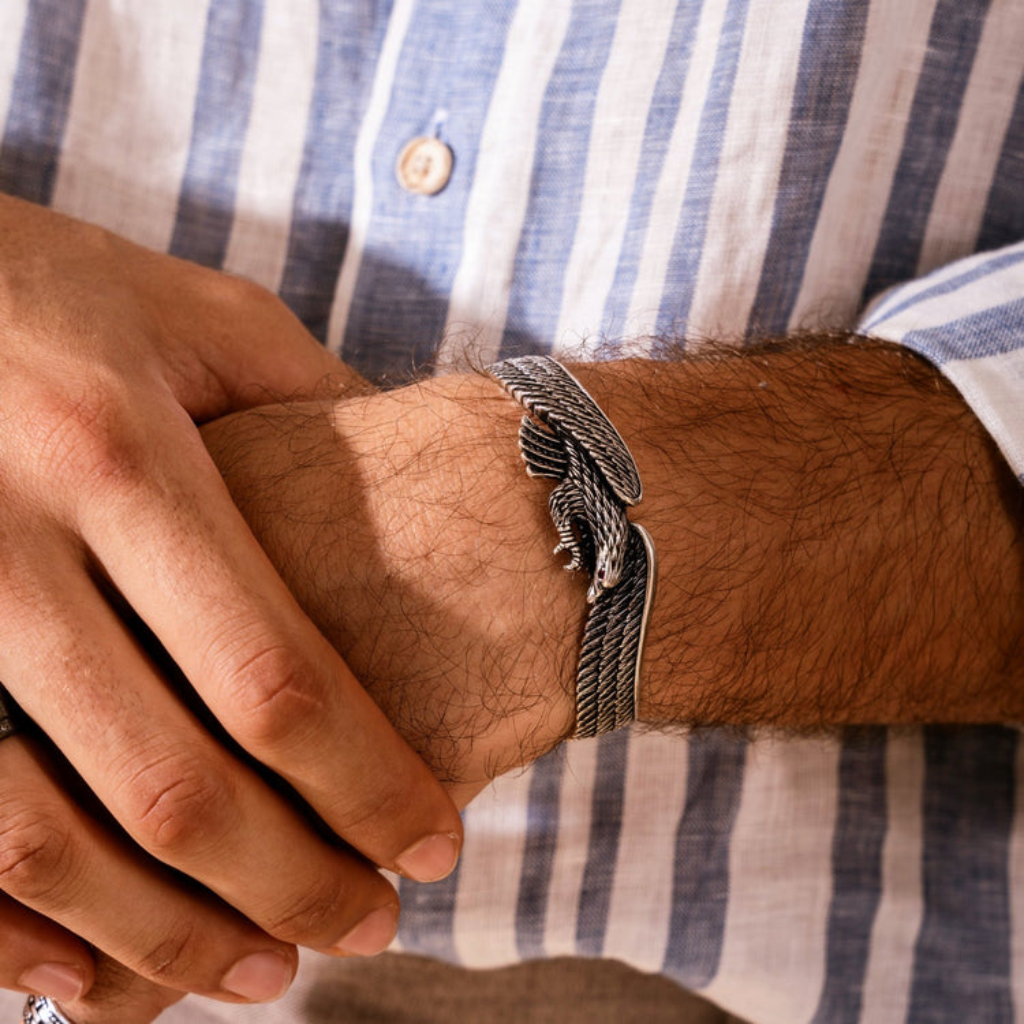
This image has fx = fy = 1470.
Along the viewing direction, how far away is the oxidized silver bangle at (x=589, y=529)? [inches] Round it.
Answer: 10
